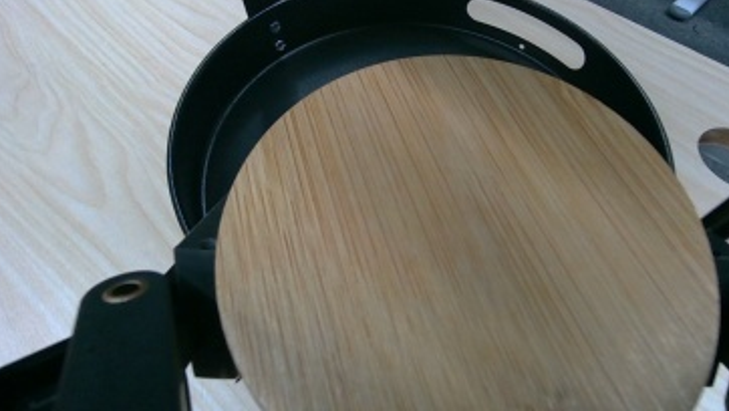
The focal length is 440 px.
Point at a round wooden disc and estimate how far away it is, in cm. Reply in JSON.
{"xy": [468, 268], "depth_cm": 6.6}
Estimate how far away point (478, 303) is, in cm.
6.3
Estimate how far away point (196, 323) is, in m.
0.075
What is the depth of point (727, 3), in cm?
141.3
